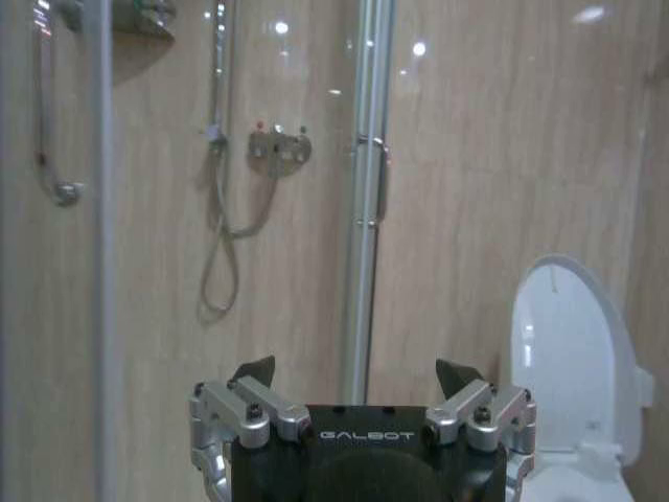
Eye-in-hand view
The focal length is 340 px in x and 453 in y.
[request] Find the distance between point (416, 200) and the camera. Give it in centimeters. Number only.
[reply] 121.4
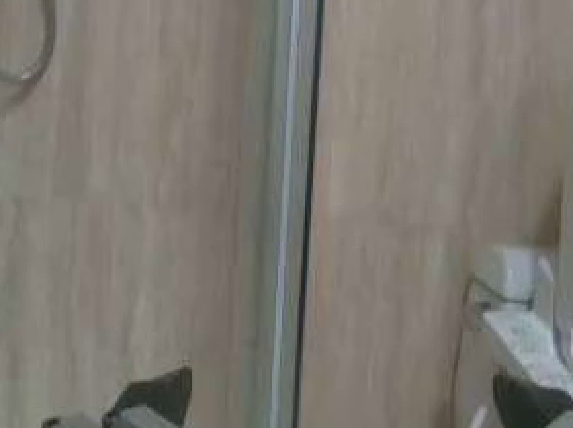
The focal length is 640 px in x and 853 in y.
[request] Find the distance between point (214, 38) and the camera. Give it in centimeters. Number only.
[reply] 112.0
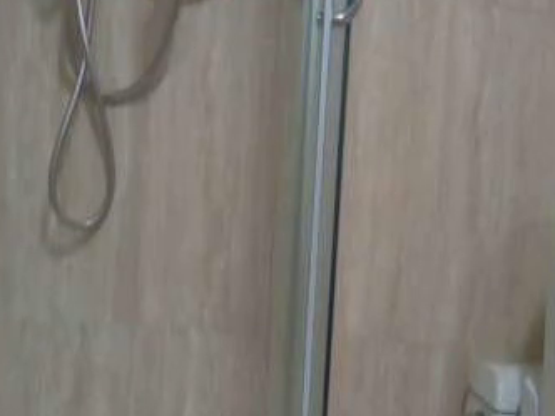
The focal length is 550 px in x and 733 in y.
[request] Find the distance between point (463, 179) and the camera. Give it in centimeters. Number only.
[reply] 119.2
